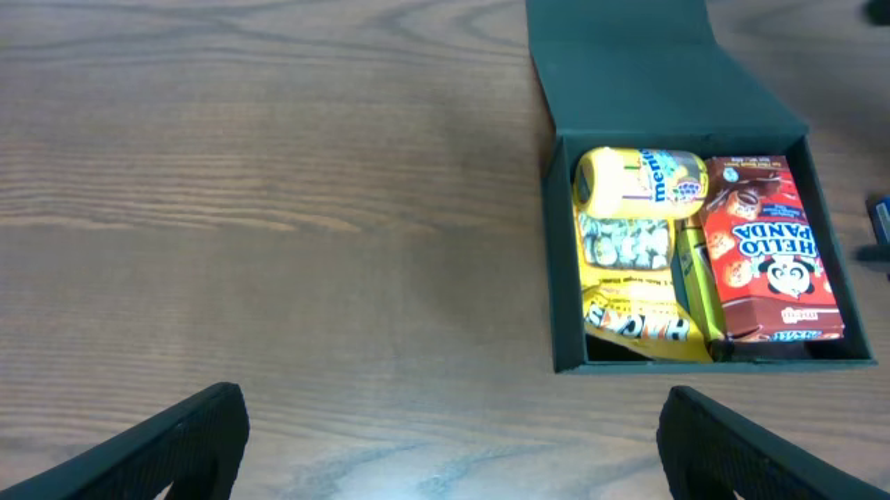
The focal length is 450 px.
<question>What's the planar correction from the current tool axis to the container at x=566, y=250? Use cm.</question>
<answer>To line the gripper up with the container at x=566, y=250 in its own frame, it should move 9.0 centimeters to the right and 8.0 centimeters down.</answer>
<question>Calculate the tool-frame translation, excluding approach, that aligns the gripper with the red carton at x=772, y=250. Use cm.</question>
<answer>The alignment correction needed for the red carton at x=772, y=250 in the gripper's own frame is 23.4 centimeters to the right and 7.0 centimeters down.</answer>
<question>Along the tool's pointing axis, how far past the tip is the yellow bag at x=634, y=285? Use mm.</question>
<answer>About 237 millimeters, forward only.</answer>
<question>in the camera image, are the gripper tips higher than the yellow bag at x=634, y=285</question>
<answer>No.</answer>
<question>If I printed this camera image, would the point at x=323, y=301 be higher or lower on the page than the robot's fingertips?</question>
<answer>The point at x=323, y=301 is higher in the camera image.</answer>
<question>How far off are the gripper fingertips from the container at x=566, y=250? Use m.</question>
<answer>About 0.268 meters straight-line.</answer>
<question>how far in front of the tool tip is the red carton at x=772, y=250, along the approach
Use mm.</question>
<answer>Still 220 millimeters.</answer>
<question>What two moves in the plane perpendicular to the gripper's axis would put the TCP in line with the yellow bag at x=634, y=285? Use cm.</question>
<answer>It's 14.7 centimeters to the right and 10.9 centimeters down.</answer>
